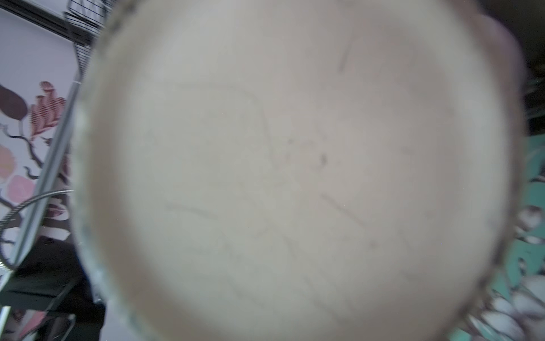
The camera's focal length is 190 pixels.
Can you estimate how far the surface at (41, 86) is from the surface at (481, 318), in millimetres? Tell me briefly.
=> The surface at (41, 86) lies at a distance from the surface at (481, 318) of about 957 millimetres.
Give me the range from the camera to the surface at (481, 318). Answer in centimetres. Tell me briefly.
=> From where the picture was taken, the surface at (481, 318) is about 16.9 centimetres away.
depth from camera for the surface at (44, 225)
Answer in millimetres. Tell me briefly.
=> The surface at (44, 225) sits 524 millimetres from the camera.
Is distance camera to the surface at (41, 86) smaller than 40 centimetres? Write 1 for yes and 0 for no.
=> 0
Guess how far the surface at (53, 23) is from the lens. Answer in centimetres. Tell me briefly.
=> The surface at (53, 23) sits 54.5 centimetres from the camera.
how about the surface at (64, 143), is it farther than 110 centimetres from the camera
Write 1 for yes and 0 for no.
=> 0
